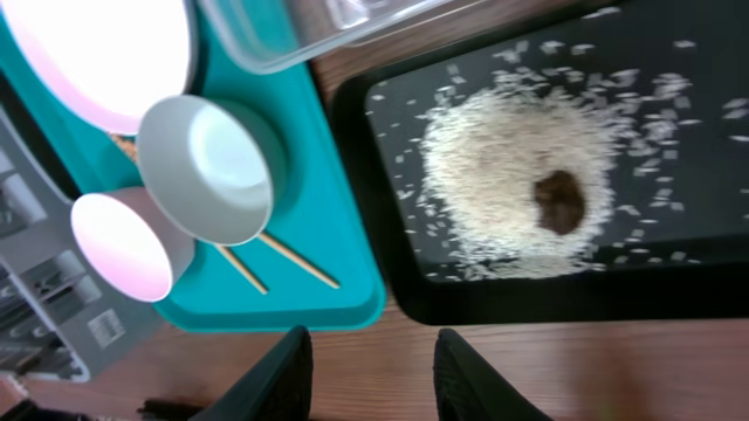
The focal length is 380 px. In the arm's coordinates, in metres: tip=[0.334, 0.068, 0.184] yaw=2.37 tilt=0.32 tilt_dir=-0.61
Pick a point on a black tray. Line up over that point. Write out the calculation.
Black tray: at (672, 291)
Going straight down, the gripper lands at: (460, 138)
Gap right in the image ≈ 0.142 m
Gap up in the image ≈ -0.078 m
Image right, in the arm's axes = (cos(yaw), sin(yaw)) = (cos(2.37), sin(2.37)) = (-0.717, 0.697)
Image up, in the arm's axes = (-sin(yaw), cos(yaw)) = (-0.697, -0.717)
Move = gap right * image right + gap up * image up = 0.142 * (-0.717, 0.697) + (-0.078) * (-0.697, -0.717) = (-0.047, 0.155) m
Goal = tip + move = (0.334, 0.068) + (-0.047, 0.155) = (0.287, 0.223) m
Length of the move = sqrt((-0.047)^2 + 0.155^2) = 0.162 m
Lined up before moving (within 0.02 m)? 0.162 >= 0.02, so no
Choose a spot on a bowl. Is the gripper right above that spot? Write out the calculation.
Bowl: at (212, 157)
Going straight down, the gripper lands at: (460, 138)
Gap right in the image ≈ -0.205 m
Gap up in the image ≈ -0.036 m
Image right, in the arm's axes = (cos(yaw), sin(yaw)) = (cos(2.37), sin(2.37)) = (-0.717, 0.697)
Image up, in the arm's axes = (-sin(yaw), cos(yaw)) = (-0.697, -0.717)
Move = gap right * image right + gap up * image up = -0.205 * (-0.717, 0.697) + (-0.036) * (-0.697, -0.717) = (0.172, -0.117) m
Goal = tip + move = (0.334, 0.068) + (0.172, -0.117) = (0.506, -0.049) m
Length of the move = sqrt(0.172^2 + (-0.117)^2) = 0.208 m
Lined up (within 0.02 m)? 0.208 >= 0.02, so no
